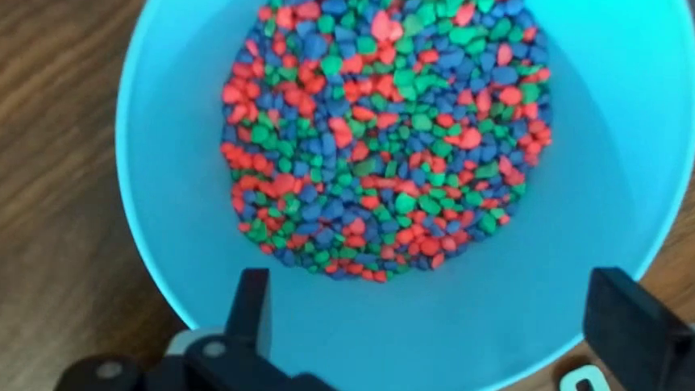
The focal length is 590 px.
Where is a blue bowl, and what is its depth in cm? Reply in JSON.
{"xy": [418, 342], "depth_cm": 22.9}
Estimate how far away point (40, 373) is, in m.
0.267
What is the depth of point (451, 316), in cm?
23.4
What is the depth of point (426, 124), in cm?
22.9
